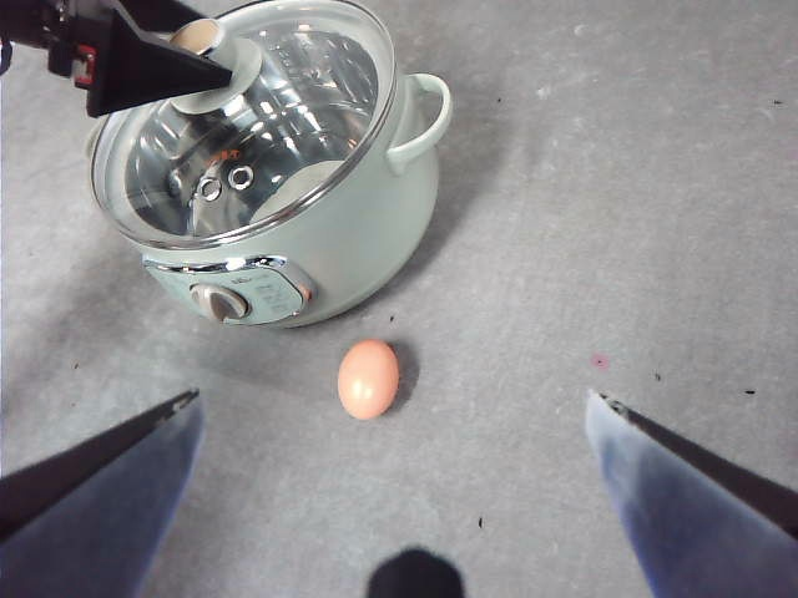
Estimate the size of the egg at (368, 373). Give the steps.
Real span ≈ 5.7 cm
Opposite edges: (368, 339), (368, 419)
Span in the image = 419 - 339 = 80 px
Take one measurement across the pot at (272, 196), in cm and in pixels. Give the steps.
Real span ≈ 22.9 cm
Opposite edges: (162, 283), (390, 42)
Span in the image = √((390 - 162)² + (283 - 42)²) = 332 px
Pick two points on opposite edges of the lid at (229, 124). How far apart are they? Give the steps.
Real span ≈ 23.6 cm
Opposite edges: (93, 179), (393, 60)
Span in the image = √((393 - 93)² + (179 - 60)²) = 323 px
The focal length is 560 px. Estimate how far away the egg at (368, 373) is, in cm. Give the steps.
Depth = focal length × real span / span in the image = 560 × 5.7 / 80 = 39.9 cm
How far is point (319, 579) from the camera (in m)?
0.365
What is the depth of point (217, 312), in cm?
38.4
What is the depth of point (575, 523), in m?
0.340
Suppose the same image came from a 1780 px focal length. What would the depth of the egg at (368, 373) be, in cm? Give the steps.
Depth = focal length × real span / span in the image = 1780 × 5.7 / 80 = 126.8 cm
